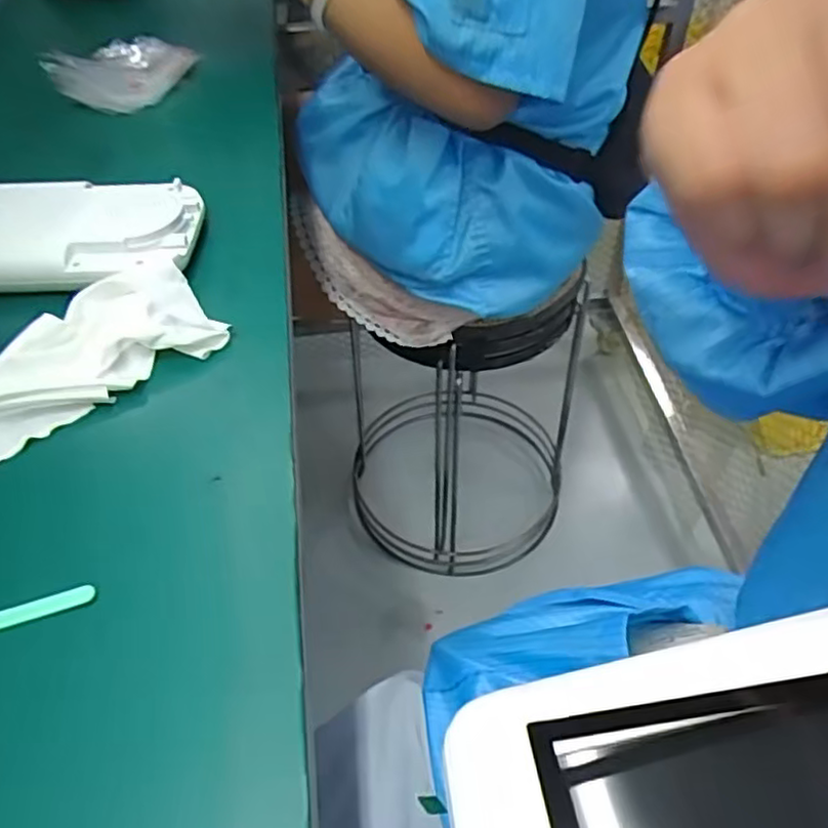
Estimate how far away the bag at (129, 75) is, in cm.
57.3
